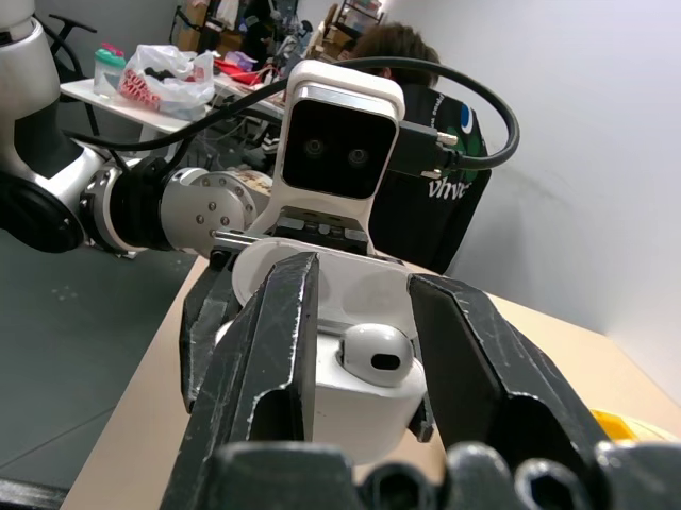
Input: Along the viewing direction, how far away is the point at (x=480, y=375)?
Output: 6.4 cm
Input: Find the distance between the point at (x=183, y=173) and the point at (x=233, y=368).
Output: 24.0 cm
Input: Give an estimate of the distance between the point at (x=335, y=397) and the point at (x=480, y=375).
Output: 4.4 cm
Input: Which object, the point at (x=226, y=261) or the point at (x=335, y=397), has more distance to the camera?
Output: The point at (x=226, y=261)
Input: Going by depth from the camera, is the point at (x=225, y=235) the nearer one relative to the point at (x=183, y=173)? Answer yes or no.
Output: Yes
